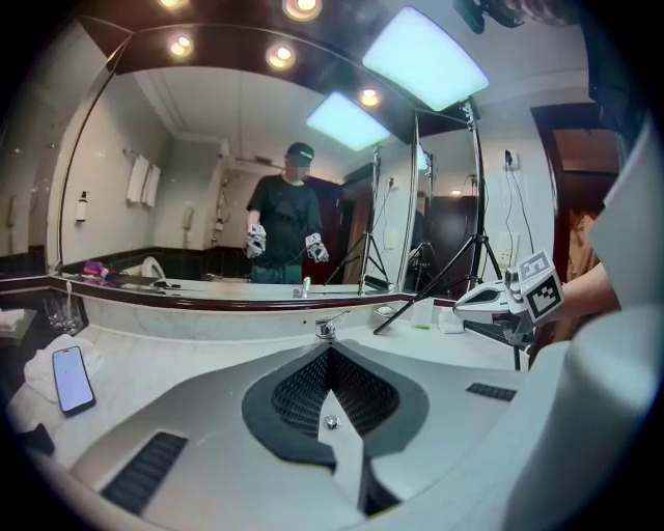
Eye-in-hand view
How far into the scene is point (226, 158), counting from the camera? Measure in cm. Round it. Roughly 140 cm.
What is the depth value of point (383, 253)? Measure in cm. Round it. Roughly 112 cm.
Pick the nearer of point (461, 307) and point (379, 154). Point (461, 307).
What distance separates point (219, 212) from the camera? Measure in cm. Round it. Roughly 168 cm.
